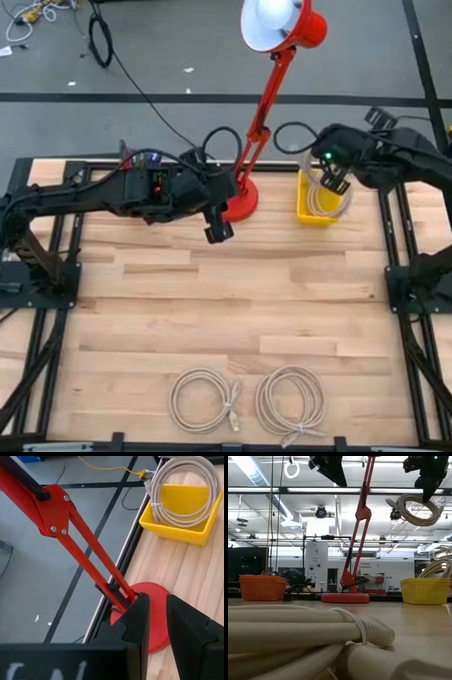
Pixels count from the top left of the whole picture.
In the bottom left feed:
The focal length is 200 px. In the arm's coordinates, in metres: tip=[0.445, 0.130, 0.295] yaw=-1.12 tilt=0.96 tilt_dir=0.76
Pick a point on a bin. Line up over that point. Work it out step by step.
Bin: at (180, 534)
Where the gripper would land: (217, 664)
Error right in the image ~ -0.021 m
Error up in the image ~ 0.238 m
Image right, in the arm's axes = (cos(yaw), sin(yaw)) = (cos(-1.12), sin(-1.12)) = (0.436, -0.900)
Image up, in the arm's axes = (-sin(yaw), cos(yaw)) = (0.900, 0.436)
Move = error right * image right + error up * image up = -0.021 * (0.436, -0.900) + 0.238 * (0.900, 0.436) = (0.205, 0.123) m
New position = tip + move = (0.445, 0.130) + (0.205, 0.123) = (0.650, 0.253) m
Distance to move = sqrt(0.205**2 + 0.123**2) = 0.239 m
Lined up to begin with (within 0.02 m)? 0.239 >= 0.02, so no
